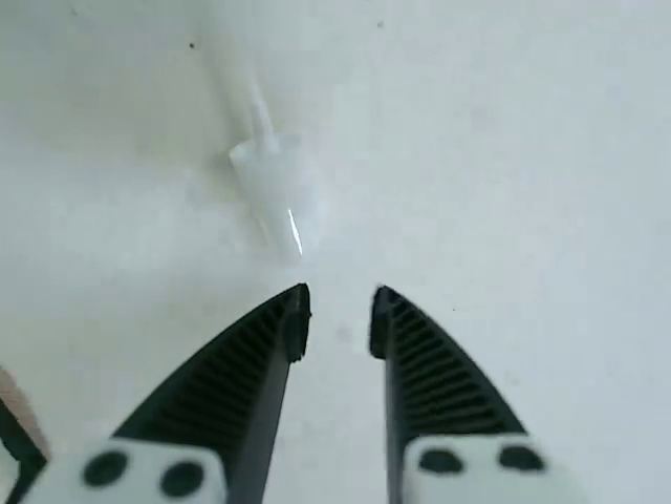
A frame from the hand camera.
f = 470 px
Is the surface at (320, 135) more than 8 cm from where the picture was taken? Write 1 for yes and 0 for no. 1
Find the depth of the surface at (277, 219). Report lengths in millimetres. 170
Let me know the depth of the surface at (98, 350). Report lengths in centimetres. 18.0
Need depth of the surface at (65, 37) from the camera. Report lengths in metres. 0.142
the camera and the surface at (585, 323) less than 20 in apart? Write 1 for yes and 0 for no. 1
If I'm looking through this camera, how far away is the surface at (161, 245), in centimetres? 16.9
